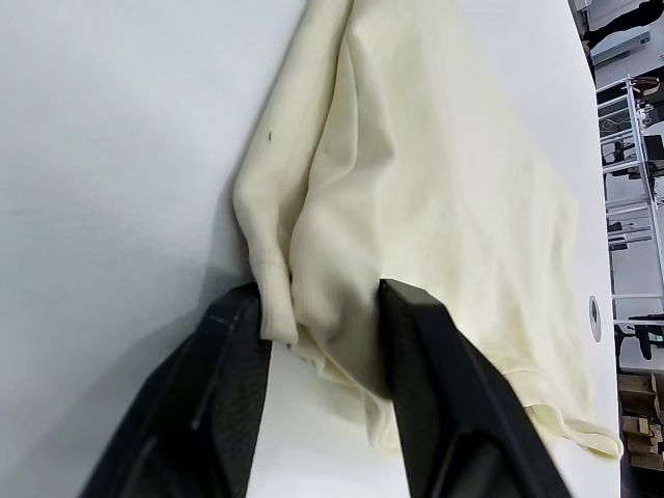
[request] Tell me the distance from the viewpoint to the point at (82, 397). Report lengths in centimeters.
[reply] 7.0 cm
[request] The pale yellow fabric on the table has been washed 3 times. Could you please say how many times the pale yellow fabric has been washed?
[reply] The pale yellow fabric has been washed 3 times.
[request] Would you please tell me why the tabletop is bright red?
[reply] The tabletop is actually white.
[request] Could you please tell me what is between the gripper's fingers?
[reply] The gripper has a piece of soft, folded fabric between its fingers.
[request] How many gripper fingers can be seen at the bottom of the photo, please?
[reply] There are two gripper fingers.
